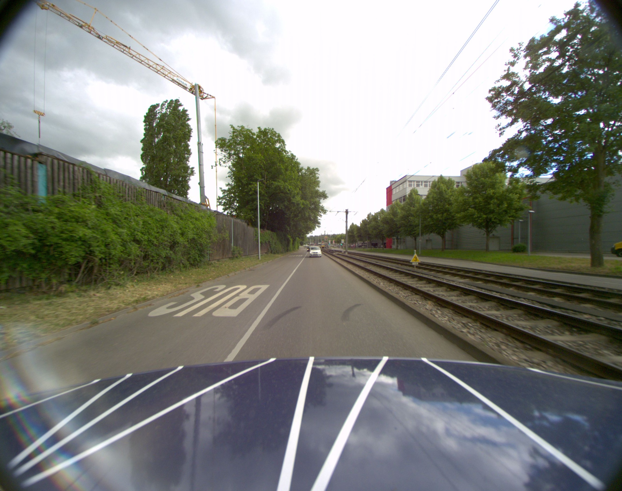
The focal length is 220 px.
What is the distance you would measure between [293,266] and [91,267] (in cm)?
1261

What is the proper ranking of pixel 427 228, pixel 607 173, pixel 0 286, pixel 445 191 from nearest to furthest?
1. pixel 0 286
2. pixel 607 173
3. pixel 445 191
4. pixel 427 228

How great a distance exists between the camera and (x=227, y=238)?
15331mm

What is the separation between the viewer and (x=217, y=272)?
11.8 metres

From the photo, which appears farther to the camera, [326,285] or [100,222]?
[326,285]

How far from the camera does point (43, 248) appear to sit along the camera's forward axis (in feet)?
15.0

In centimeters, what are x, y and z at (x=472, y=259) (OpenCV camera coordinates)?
(1913, 135, 2605)

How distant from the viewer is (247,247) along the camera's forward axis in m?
20.5

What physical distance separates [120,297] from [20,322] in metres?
2.04

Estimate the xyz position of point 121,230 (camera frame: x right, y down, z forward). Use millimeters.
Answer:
(-5533, -511, 6319)

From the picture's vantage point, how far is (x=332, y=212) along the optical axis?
1419 inches

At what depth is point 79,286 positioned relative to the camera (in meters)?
5.54

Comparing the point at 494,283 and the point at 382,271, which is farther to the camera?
the point at 382,271

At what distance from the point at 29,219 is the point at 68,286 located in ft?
6.05

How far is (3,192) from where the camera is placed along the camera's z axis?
14.4 feet

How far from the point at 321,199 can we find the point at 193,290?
3621 centimetres

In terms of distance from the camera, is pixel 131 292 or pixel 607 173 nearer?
pixel 131 292

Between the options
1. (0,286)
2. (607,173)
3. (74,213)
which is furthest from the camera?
(607,173)

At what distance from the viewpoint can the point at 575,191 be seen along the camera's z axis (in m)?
15.7

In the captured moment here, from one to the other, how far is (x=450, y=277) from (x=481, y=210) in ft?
79.5

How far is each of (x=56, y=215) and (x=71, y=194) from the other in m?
1.21

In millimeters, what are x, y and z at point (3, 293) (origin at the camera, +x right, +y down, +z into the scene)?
(-6219, 908, 4400)

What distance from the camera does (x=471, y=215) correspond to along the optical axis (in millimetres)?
28047
